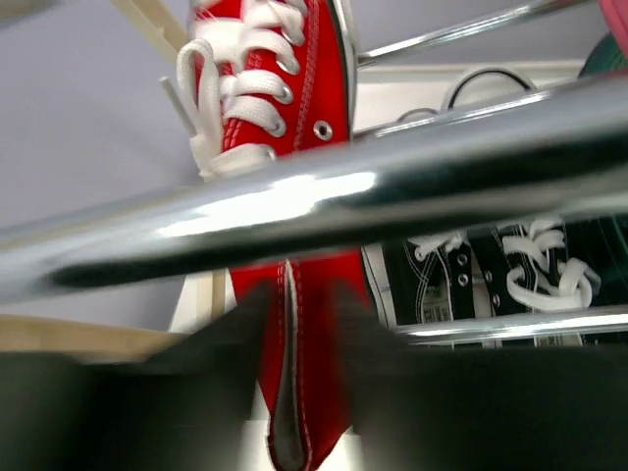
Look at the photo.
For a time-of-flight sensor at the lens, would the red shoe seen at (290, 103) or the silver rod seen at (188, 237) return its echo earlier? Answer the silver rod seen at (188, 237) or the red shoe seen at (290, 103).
the silver rod
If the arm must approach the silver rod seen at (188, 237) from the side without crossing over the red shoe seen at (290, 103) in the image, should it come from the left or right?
left
